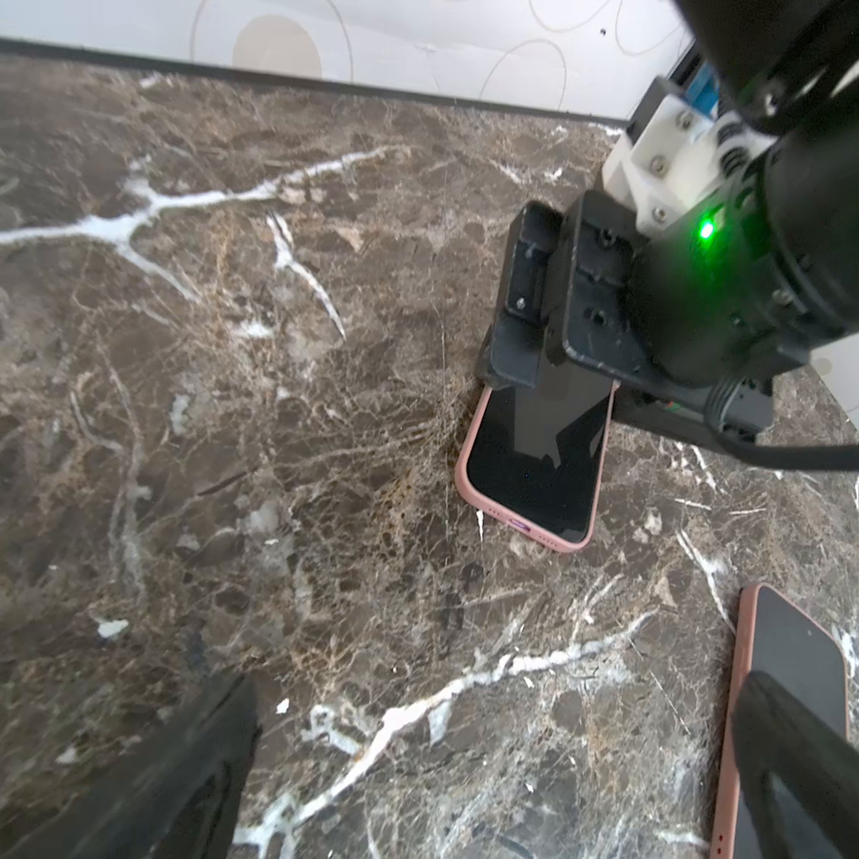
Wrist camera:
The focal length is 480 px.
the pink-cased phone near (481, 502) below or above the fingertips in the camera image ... Above.
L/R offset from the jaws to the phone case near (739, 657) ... 0.132 meters right.
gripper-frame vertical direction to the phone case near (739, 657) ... Down.
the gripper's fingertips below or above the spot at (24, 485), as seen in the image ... Below.
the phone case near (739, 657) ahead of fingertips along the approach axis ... 0.113 meters.
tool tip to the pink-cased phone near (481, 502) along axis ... 0.121 meters.
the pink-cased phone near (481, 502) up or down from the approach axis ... Down.
